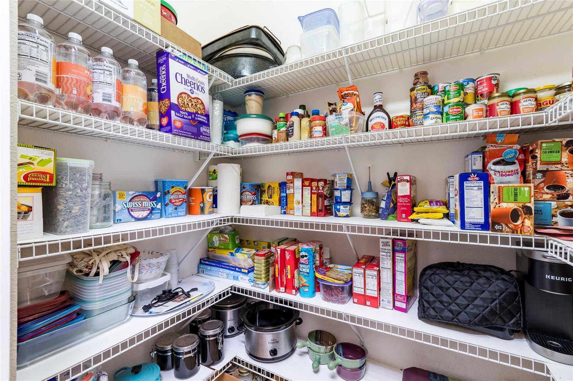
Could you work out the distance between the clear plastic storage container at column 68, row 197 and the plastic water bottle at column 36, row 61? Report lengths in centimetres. 40.9 centimetres
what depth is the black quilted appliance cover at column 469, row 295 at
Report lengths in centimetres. 102.3 centimetres
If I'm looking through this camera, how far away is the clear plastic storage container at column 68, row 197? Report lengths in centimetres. 94.1 centimetres
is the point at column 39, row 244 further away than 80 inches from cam No
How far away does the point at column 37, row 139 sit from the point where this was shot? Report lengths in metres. 1.060 metres
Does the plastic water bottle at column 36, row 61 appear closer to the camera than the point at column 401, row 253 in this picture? Yes
